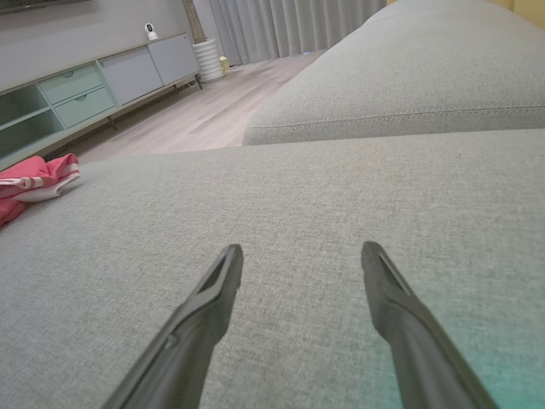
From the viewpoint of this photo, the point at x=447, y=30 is 58 centimeters away.
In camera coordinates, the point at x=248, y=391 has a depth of 9 centimeters.
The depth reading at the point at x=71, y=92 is 207 centimeters.
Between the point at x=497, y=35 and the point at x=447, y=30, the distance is 11 centimeters.
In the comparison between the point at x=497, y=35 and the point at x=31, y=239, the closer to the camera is the point at x=31, y=239.
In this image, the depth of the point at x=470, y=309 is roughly 9 centimeters.
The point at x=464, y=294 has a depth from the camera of 10 centimeters.
